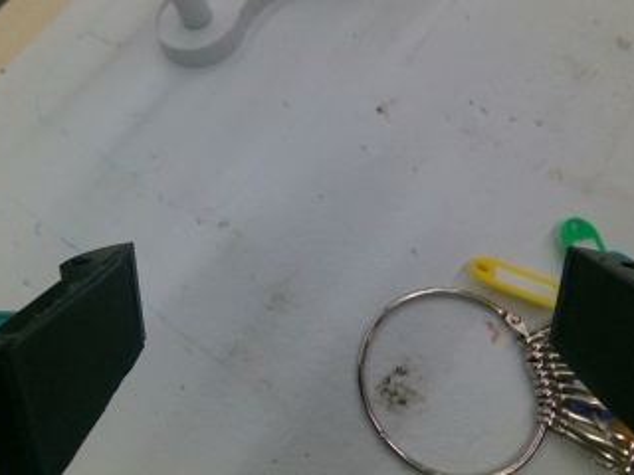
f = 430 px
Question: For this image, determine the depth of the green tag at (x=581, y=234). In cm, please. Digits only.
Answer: 22.1

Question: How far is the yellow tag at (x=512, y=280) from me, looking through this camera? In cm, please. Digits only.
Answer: 21.6

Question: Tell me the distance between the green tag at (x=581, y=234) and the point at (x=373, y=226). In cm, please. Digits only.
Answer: 10.4

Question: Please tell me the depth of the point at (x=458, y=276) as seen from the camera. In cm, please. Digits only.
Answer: 22.1

